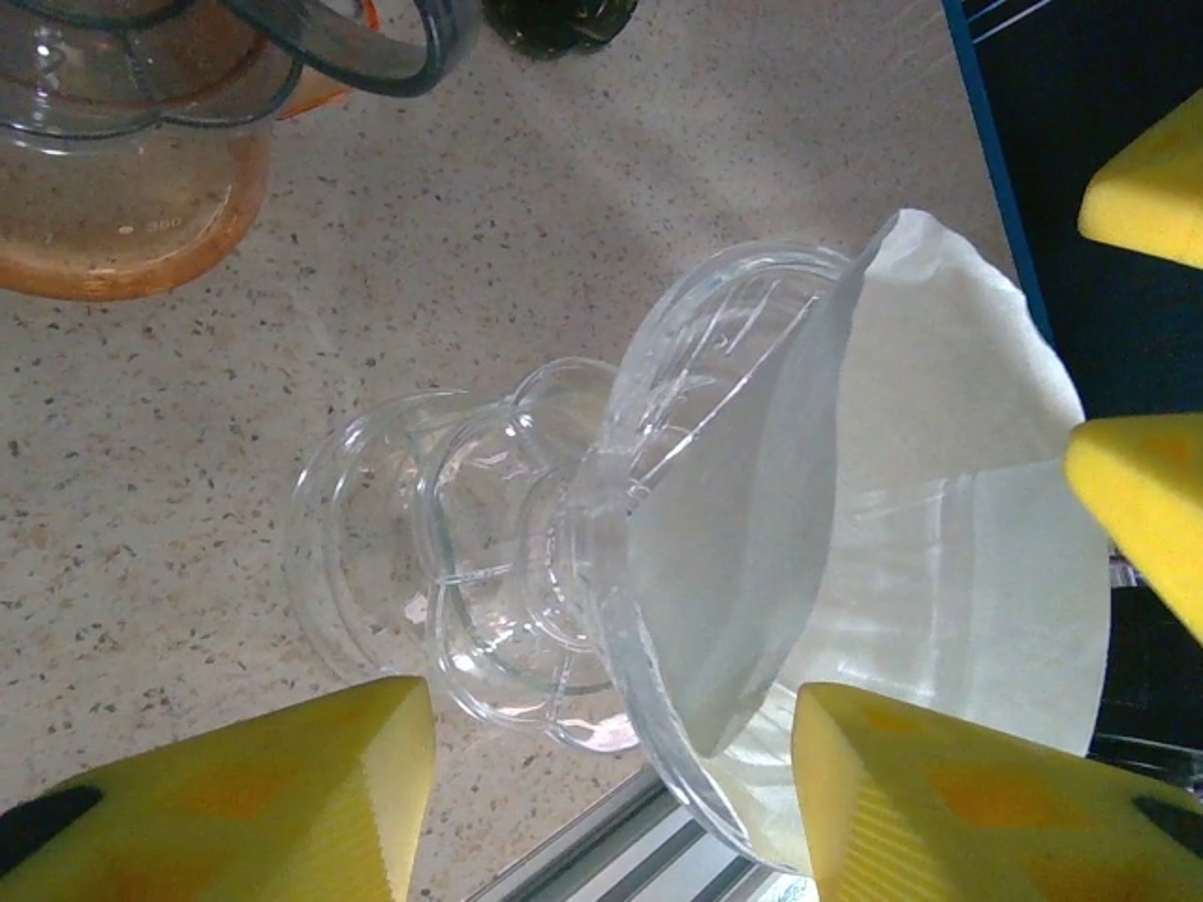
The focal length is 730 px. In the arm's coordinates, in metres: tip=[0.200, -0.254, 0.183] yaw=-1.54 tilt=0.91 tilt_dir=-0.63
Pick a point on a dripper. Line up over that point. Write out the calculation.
Dripper: pixel (489, 564)
Where the gripper would land: (271, 644)
Error right in the picture ~ 0.076 m
Error up in the picture ~ 0.028 m
Picture right, in the arm's axes = (cos(yaw), sin(yaw)) = (cos(-1.54), sin(-1.54)) = (0.031, -1.000)
Picture up, in the arm's axes = (-sin(yaw), cos(yaw)) = (1.000, 0.031)
Move = error right * picture right + error up * picture up = 0.076 * (0.031, -1.000) + 0.028 * (1.000, 0.031) = (0.030, -0.075) m
New position = tip + move = (0.200, -0.254) + (0.030, -0.075) = (0.230, -0.329) m
Length of the move = sqrt(0.030**2 + (-0.075)**2) = 0.081 m
Lined up before moving (within 0.02 m)? 0.081 >= 0.02, so no
